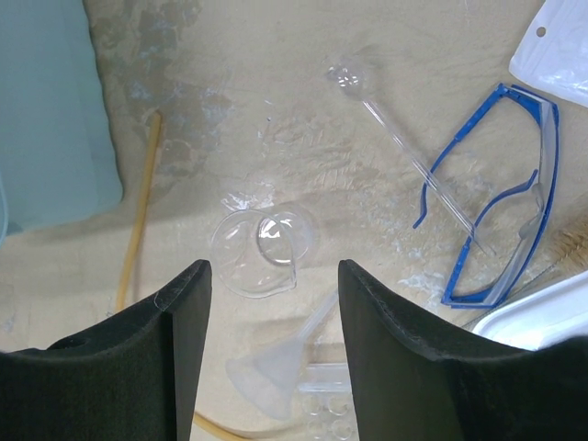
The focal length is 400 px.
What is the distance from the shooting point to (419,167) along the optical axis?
0.28 m

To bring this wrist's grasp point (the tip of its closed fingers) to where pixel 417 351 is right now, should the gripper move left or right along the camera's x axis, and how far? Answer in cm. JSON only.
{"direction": "right", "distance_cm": 2.8}

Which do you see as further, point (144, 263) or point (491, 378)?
point (144, 263)

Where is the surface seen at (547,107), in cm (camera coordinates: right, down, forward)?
(16.1, -7.2, 26.0)

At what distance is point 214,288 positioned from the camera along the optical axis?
342mm

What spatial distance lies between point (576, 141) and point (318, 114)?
169 mm

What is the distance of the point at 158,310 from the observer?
3.66 inches

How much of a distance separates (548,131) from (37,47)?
1.161 feet

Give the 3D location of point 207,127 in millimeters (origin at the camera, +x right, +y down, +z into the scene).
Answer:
(-72, -77, 328)

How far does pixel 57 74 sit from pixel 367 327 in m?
0.31

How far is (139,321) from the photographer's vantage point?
0.09m

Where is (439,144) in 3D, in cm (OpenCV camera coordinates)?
(10.1, -5.3, 28.1)

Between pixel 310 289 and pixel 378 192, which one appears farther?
pixel 310 289

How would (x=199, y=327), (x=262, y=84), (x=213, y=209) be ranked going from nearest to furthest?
(x=199, y=327) → (x=262, y=84) → (x=213, y=209)

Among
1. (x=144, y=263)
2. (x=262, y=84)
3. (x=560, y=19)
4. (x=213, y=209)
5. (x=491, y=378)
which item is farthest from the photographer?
(x=144, y=263)

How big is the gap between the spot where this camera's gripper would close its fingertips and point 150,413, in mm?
79

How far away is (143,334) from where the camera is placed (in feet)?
0.26

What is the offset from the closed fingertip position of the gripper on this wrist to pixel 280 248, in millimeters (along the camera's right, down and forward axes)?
(-3, 5, 172)

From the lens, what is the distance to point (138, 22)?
33.6 cm

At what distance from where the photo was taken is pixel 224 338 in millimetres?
344

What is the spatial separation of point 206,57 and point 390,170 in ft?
0.57

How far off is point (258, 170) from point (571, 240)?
22.1 centimetres

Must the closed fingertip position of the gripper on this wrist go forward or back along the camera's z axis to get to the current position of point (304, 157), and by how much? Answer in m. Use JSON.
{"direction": "forward", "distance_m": 0.159}

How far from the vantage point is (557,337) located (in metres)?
0.26

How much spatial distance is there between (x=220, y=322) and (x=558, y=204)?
26.7cm

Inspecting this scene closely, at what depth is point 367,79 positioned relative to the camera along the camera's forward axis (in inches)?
11.41
